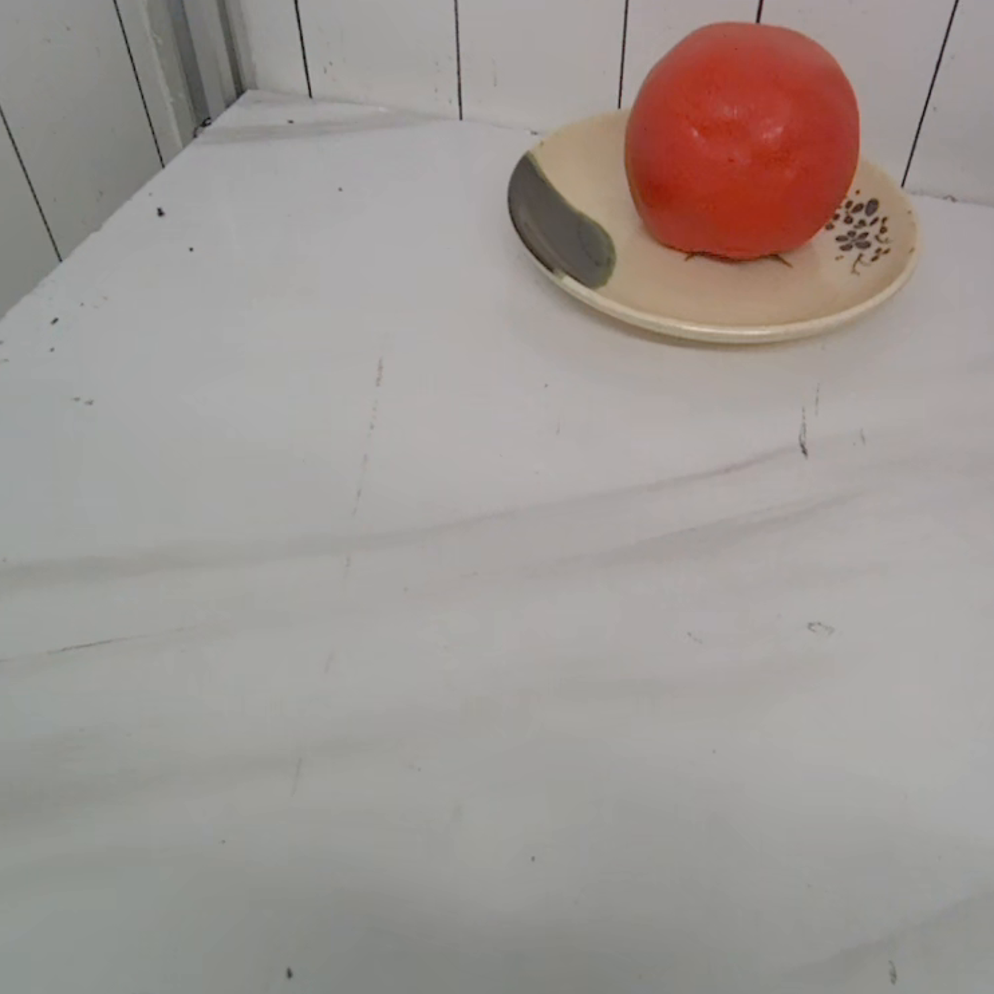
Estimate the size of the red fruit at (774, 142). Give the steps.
True span ≈ 8.4 cm
Opposite edges: (625, 134), (859, 148)
Span in the image = √((859 - 625)² + (148 - 134)²) = 234 px
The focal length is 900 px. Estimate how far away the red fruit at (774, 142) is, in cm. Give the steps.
Depth = focal length × true span / span in the image = 900 × 8.4 / 234 = 32.3 cm
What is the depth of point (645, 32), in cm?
40.1
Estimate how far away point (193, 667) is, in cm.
21.3
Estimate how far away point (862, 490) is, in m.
0.27
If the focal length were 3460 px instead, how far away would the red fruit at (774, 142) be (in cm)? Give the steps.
Depth = focal length × true span / span in the image = 3460 × 8.4 / 234 = 124.2 cm
